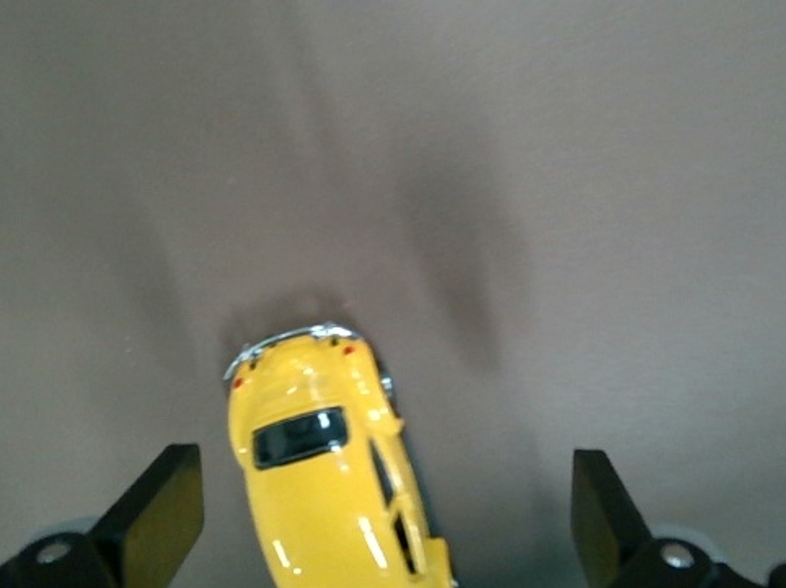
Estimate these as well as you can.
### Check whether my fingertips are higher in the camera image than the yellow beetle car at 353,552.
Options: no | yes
yes

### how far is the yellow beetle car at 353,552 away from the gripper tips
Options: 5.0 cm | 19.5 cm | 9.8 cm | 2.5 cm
2.5 cm

